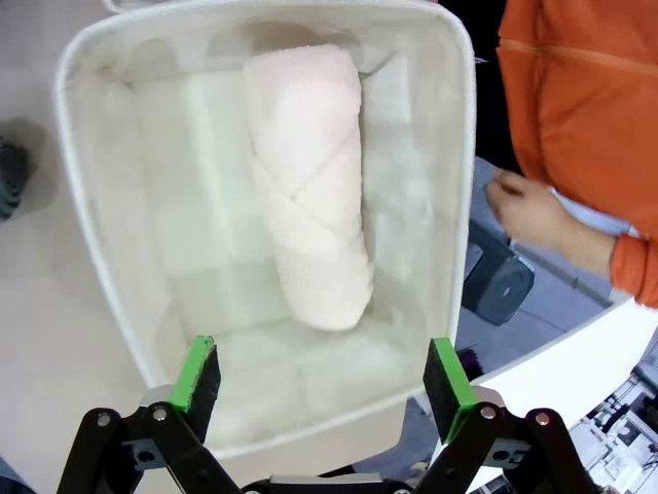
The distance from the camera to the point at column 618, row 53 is twenty-five centimetres.
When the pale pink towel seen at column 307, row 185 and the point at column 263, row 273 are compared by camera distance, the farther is the point at column 263, row 273.
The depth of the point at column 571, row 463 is seven centimetres.
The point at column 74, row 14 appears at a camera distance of eighteen centimetres.
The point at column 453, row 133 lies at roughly twenty-two centimetres from the camera.
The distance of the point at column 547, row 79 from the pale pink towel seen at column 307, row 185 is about thirty-four centimetres.
